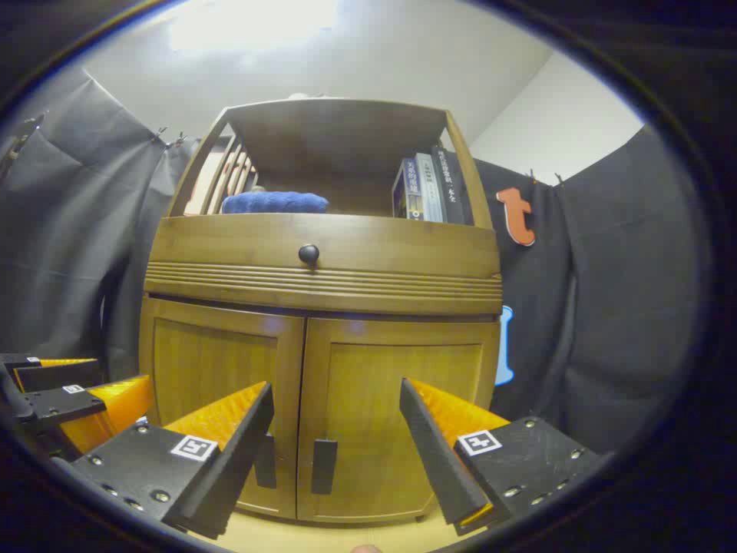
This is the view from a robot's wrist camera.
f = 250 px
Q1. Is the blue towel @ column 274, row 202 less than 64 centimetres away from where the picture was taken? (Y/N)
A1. Y

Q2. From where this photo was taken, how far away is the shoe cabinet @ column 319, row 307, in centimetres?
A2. 29.1 centimetres

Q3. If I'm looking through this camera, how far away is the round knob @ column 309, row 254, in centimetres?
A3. 29.0 centimetres

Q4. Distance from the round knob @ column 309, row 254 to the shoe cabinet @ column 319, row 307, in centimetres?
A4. 7.5 centimetres

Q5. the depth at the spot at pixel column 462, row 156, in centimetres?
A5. 46.4 centimetres

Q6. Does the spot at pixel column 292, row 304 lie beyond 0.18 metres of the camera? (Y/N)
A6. Y

